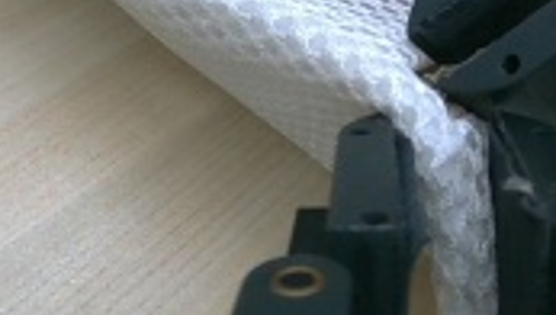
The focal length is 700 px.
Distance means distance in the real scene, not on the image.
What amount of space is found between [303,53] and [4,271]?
0.079m

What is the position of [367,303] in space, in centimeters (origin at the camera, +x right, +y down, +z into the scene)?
(0.9, 1.5, 7.1)

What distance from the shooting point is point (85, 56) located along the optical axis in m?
0.164

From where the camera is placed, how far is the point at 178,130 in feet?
0.525

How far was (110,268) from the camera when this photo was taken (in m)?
0.144

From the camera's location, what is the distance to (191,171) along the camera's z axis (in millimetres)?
156

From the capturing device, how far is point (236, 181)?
15.7 centimetres

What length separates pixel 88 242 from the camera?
0.478ft

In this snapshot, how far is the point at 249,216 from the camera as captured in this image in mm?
154

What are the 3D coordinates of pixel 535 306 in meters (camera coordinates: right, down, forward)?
(0.027, 0.016, 0.071)

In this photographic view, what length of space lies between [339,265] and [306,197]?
0.297 feet

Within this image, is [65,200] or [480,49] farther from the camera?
[65,200]

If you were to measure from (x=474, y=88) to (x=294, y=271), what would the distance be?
37 millimetres

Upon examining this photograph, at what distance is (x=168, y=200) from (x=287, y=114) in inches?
1.70

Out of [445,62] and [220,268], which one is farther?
[220,268]

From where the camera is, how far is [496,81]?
8.6 centimetres

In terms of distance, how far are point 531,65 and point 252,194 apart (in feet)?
0.276

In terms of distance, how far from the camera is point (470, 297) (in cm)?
8.8

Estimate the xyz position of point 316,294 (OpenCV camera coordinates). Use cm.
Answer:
(0.4, 1.3, 6.6)

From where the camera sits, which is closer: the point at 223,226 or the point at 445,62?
the point at 445,62
